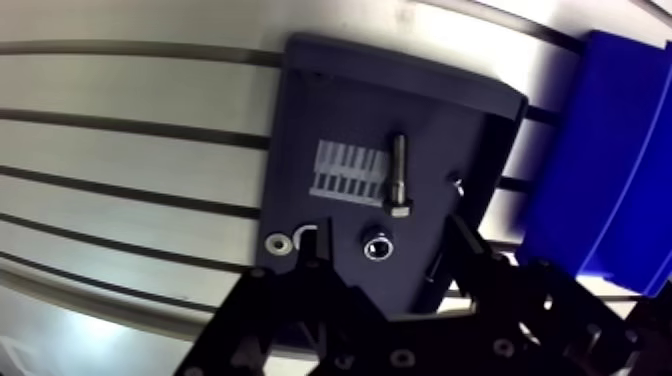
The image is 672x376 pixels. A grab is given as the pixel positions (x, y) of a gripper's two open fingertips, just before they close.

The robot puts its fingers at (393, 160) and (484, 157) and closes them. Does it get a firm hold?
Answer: No

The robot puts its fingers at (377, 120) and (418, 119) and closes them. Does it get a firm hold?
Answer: No

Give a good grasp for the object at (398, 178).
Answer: [[369, 168], [422, 171]]

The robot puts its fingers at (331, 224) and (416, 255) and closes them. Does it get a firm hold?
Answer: Yes

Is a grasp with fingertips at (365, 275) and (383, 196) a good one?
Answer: No

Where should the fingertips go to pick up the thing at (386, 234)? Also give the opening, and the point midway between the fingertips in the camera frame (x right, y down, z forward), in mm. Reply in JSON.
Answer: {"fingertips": [[345, 245], [408, 232]], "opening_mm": 41, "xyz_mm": [35, 30, 242]}

